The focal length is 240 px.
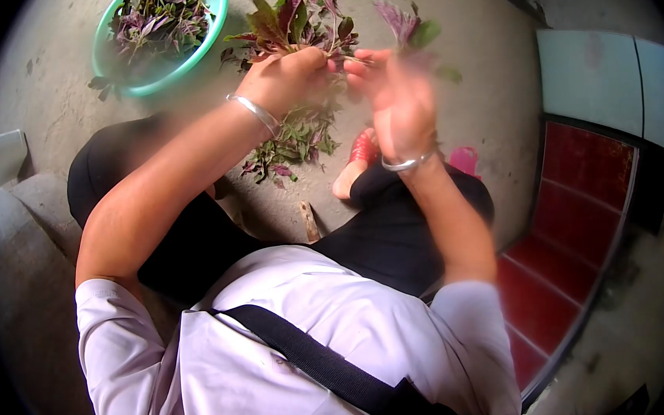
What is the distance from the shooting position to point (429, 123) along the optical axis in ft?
0.710

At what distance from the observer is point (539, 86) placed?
38.15 inches

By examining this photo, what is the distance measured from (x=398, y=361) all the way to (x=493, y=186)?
3.856ft

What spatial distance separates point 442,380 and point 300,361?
0.381ft

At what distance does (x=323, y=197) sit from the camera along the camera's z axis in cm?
72.7

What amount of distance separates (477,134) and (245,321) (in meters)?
1.089

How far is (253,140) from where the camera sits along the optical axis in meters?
0.195

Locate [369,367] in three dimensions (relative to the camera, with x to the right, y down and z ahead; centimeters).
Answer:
(2.8, 12.6, 15.9)

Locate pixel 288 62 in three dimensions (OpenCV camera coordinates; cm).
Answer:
(-3.7, -11.9, 17.2)

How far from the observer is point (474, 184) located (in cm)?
34.9

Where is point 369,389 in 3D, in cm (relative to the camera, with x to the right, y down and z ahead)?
(2.5, 13.0, 13.5)

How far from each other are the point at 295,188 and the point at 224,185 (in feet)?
0.670

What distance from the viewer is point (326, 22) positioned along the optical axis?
0.535 meters

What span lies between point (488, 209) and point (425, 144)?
21.6 centimetres

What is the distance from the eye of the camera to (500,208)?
3.562 ft

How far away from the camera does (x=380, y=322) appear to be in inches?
7.51

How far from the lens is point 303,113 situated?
603 millimetres

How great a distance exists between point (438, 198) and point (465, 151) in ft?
2.346
